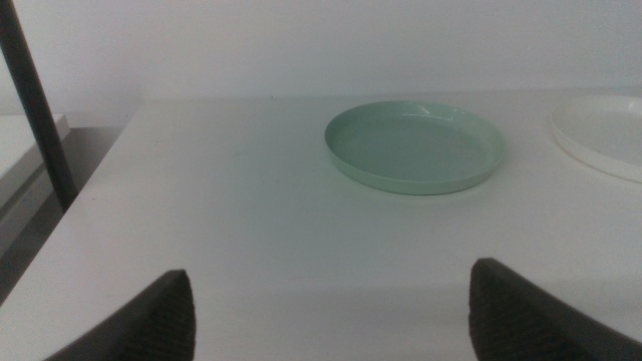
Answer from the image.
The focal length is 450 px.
Measured sideways from the fingers, the position of the green bowl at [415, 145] is 4.0 in to the right.
The Euclidean distance from the gripper fingertips to the dark post is 14.6 in.
Along where the gripper points, the separation between its tips and the green bowl is 15.1 in.
